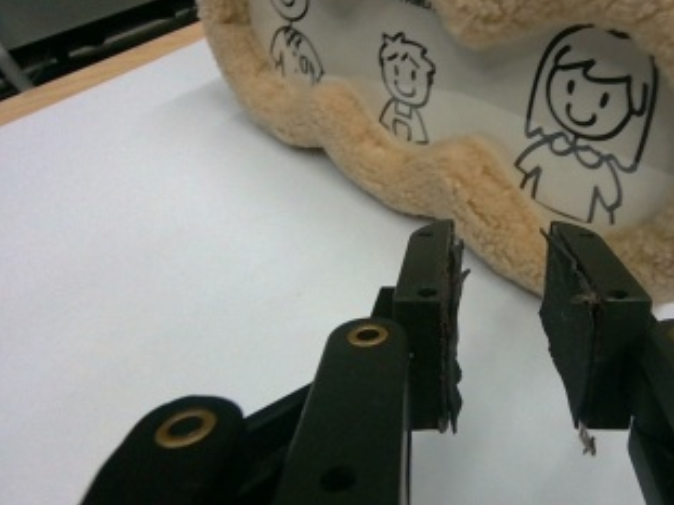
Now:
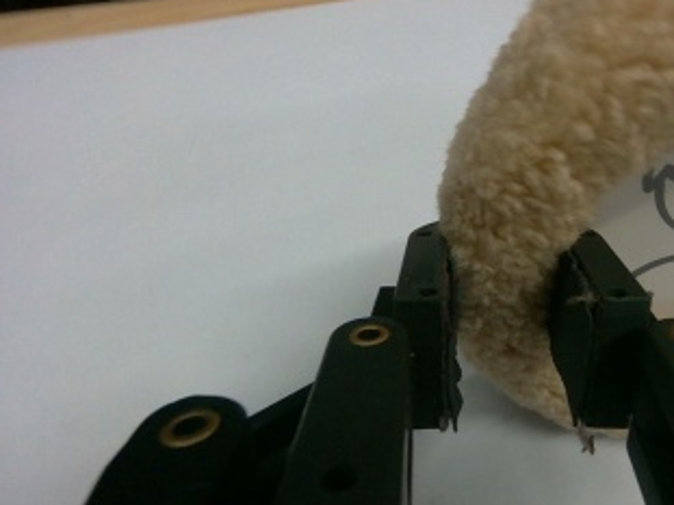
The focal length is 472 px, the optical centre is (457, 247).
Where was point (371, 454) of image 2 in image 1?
on the gripper
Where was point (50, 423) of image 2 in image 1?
out of view
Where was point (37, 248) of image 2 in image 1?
out of view
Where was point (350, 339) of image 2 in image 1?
on the gripper
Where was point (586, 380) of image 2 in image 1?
on the gripper
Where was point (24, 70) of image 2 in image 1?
out of view
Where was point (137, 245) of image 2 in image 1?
out of view
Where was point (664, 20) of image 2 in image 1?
out of view
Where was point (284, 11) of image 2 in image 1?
out of view
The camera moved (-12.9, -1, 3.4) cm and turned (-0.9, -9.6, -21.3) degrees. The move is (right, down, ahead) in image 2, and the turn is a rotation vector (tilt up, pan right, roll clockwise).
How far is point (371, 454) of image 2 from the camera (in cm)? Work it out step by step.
Match in image 1: it moves with the camera, so can't triangulate
Depth by eye ~ 5.2 cm
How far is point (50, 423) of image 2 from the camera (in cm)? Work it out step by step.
Match in image 1: out of view, so can't triangulate
Depth by eye ~ 12.9 cm
